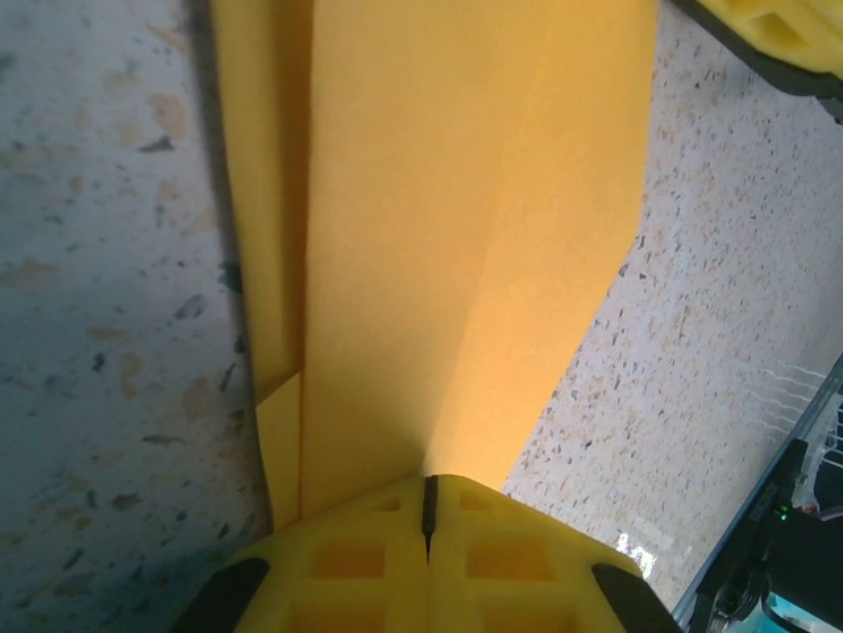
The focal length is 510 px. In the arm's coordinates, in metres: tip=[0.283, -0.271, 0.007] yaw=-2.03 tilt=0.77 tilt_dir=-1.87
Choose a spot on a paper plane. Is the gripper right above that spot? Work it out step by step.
Paper plane: pixel (435, 238)
Going straight down, the gripper lands at: (420, 498)
Offset right in the picture ≈ 0.003 m
Offset up in the picture ≈ 0.048 m
Picture right, in the arm's axes = (cos(yaw), sin(yaw)) = (cos(-2.03), sin(-2.03)) = (-0.443, -0.896)
Picture up, in the arm's axes = (-sin(yaw), cos(yaw)) = (0.896, -0.443)
Move = offset right * picture right + offset up * picture up = 0.003 * (-0.443, -0.896) + 0.048 * (0.896, -0.443) = (0.042, -0.024) m
Target = tip + move = (0.283, -0.271) + (0.042, -0.024) = (0.325, -0.295) m
Length of the move = sqrt(0.042^2 + (-0.024)^2) = 0.048 m
Lined up (within 0.02 m)? 0.048 >= 0.02, so no
